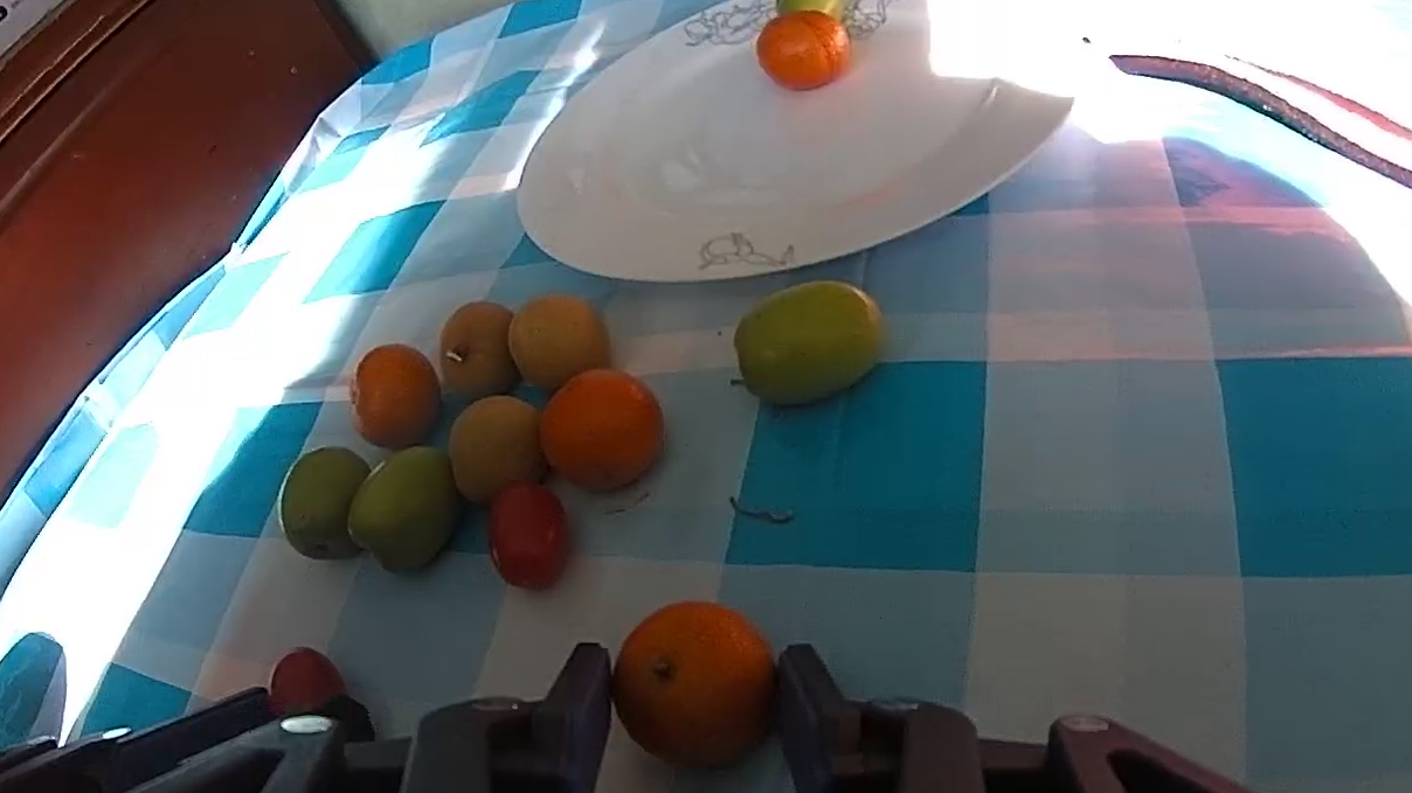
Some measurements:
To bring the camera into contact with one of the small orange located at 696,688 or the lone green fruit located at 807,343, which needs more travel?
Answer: the lone green fruit
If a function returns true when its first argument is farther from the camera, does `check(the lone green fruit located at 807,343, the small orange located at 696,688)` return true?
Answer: yes
